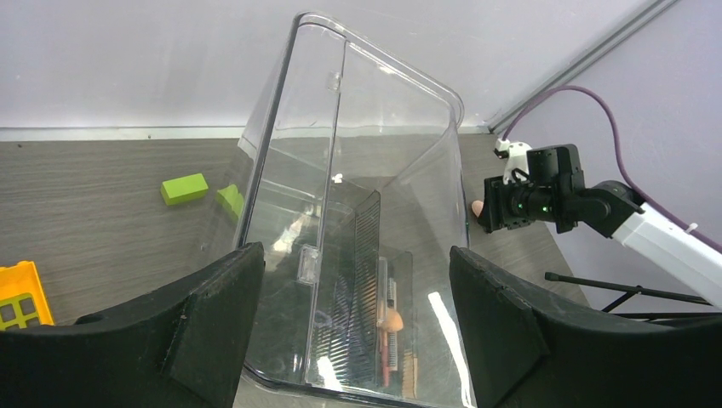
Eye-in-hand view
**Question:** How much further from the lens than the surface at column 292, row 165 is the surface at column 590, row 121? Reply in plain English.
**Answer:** The surface at column 590, row 121 is farther by 65.1 cm.

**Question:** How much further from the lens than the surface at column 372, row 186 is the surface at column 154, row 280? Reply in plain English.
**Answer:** The surface at column 154, row 280 is farther by 9.5 cm.

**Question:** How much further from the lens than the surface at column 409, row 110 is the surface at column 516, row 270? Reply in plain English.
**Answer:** The surface at column 516, row 270 is farther by 47.6 cm.

